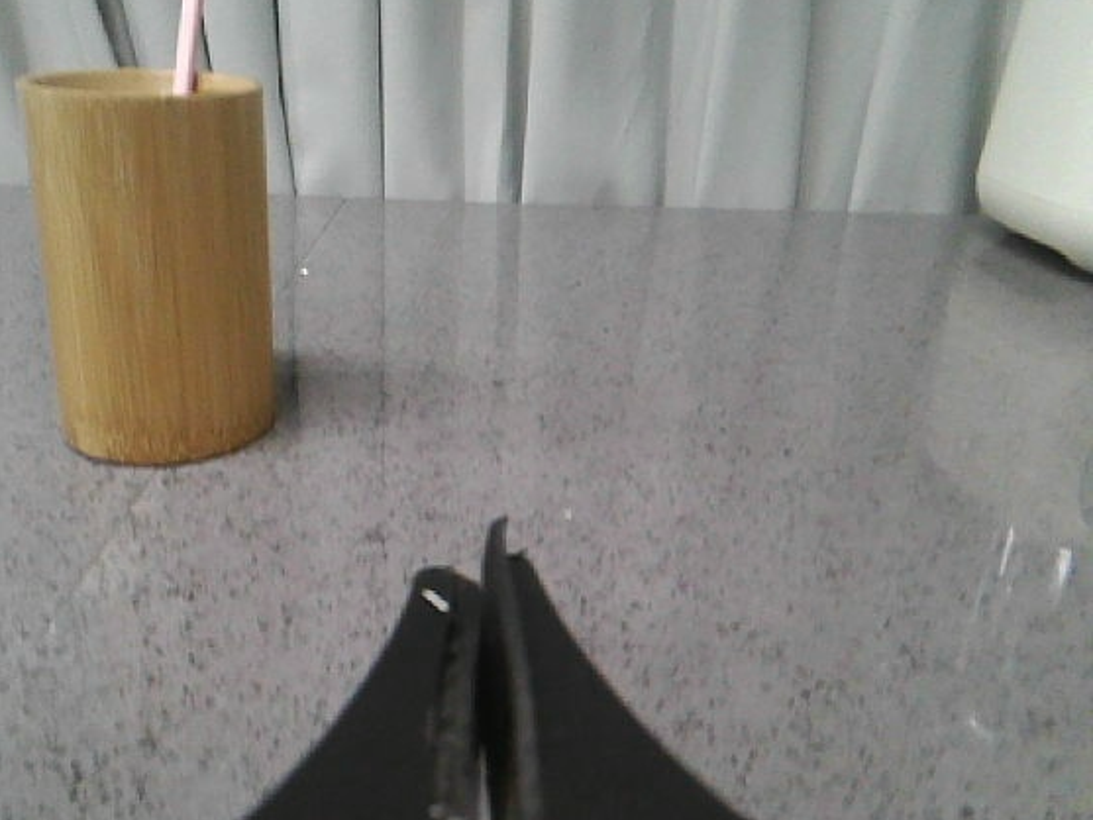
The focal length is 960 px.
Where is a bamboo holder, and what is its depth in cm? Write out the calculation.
Pixel: (157, 263)
Opposite edges: (43, 272), (267, 258)
Span in pixels = sqrt((267 - 43)^2 + (272 - 258)^2) = 224 px
True span: about 7.6 cm
Distance from the camera = focal length * true span / span in pixels = 960 * 7.6 / 224 = 32.6 cm
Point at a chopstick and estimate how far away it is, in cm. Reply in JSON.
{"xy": [191, 8], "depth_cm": 35.6}
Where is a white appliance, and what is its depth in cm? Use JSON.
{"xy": [1044, 112], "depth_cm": 59.3}
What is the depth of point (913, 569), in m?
0.304
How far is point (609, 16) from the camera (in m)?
0.702
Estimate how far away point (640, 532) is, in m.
0.320
